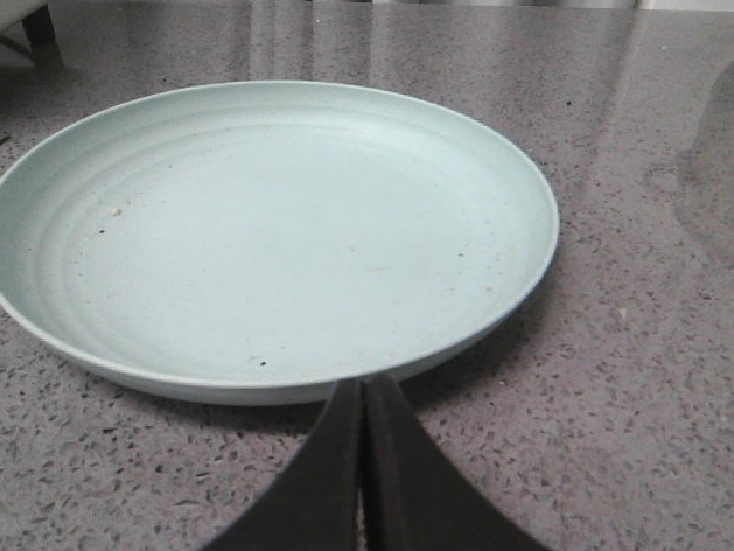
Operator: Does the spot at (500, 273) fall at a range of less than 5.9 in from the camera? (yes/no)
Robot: no
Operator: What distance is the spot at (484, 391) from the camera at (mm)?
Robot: roughly 175 mm
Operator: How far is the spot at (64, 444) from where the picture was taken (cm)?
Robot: roughly 16 cm
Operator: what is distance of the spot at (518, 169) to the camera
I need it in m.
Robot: roughly 0.24 m
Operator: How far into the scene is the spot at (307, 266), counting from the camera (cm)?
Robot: roughly 22 cm
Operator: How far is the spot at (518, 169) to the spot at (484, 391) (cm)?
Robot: roughly 11 cm
